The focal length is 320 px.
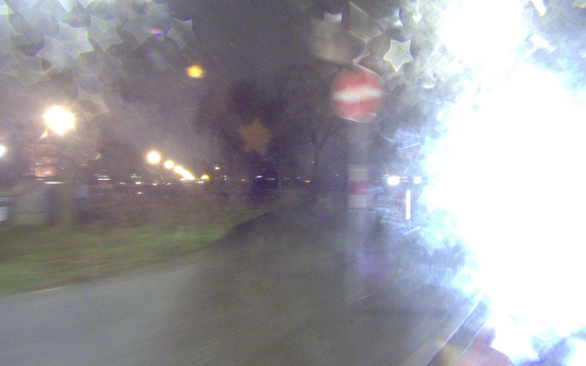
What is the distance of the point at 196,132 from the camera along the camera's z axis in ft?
97.4

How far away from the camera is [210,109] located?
85.6 ft

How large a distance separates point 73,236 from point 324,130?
87.3 ft

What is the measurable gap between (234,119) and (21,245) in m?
24.3

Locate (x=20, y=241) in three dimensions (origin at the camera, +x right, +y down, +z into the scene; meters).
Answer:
(-5.80, 1.20, 6.70)

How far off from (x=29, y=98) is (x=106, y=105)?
165cm

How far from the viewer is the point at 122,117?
30.1 feet

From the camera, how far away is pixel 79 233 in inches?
290

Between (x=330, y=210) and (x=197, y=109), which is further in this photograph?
(x=197, y=109)

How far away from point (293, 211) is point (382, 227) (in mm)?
5259

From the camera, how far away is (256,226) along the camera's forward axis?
968 cm

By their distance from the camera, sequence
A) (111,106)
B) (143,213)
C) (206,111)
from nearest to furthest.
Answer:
(111,106) < (143,213) < (206,111)

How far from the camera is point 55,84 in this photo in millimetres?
6955

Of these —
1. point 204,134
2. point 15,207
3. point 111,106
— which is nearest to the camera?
point 111,106

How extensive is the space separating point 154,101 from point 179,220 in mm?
3825

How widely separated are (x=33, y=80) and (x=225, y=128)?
63.4 feet

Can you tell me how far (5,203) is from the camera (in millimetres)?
11729

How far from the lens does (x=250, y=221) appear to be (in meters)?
11.0

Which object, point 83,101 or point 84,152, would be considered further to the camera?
point 84,152

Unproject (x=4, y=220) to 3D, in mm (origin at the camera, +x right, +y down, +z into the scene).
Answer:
(-11097, 1378, 12047)

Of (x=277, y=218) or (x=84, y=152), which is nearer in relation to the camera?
(x=277, y=218)

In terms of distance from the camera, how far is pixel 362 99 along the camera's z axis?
12.2ft

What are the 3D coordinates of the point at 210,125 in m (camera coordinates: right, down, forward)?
(-6.89, -4.66, 26.38)
